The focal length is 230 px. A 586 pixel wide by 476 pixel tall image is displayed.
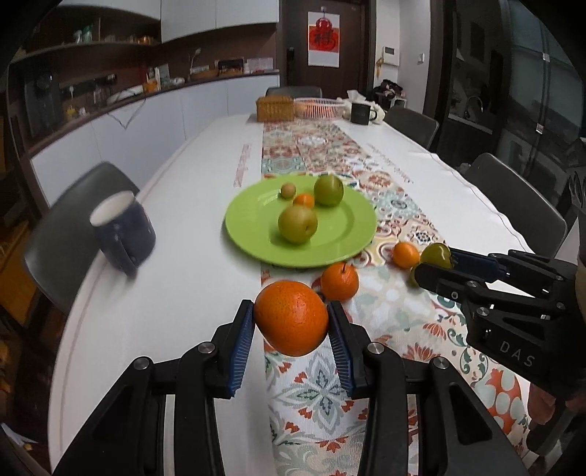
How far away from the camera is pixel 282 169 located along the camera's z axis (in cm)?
48.2

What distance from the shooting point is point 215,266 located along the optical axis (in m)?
0.280

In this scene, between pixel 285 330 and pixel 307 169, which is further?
pixel 307 169

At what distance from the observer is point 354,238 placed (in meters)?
0.288

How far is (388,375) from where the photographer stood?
0.063 meters

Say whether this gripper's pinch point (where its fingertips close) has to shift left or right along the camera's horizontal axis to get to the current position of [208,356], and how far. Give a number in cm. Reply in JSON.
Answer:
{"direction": "left", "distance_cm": 3.0}

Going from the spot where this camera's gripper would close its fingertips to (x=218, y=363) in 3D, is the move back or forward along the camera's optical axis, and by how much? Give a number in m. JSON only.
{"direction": "back", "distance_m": 0.058}

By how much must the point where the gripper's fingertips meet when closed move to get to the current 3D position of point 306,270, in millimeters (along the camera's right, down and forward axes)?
(20, -9, 143)

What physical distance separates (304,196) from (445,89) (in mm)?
2076

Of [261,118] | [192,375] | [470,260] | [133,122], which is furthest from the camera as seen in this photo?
[133,122]

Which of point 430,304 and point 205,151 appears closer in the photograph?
point 430,304

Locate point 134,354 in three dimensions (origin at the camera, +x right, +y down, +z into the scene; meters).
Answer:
(-0.171, 0.117, 0.184)

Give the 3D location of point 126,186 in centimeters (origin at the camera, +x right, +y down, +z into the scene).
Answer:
(-41.4, -15.7, 44.1)

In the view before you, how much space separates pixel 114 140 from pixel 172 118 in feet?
2.634

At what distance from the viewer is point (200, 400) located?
5.2 centimetres

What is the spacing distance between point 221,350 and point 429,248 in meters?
0.156

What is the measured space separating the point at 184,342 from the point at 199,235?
0.560ft

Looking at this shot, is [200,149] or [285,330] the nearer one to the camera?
[285,330]

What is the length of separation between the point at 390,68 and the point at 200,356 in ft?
8.951

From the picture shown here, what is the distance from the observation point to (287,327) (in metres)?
0.096

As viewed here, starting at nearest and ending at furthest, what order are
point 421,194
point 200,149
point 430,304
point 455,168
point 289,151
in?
1. point 430,304
2. point 421,194
3. point 289,151
4. point 200,149
5. point 455,168

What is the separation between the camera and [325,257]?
26.1cm

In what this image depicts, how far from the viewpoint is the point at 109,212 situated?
250mm

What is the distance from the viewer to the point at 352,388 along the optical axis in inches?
2.56

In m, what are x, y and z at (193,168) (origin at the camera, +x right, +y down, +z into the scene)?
(-0.249, -0.205, 0.513)

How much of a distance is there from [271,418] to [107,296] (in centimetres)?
26.8

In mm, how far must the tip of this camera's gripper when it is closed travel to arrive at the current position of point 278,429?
119
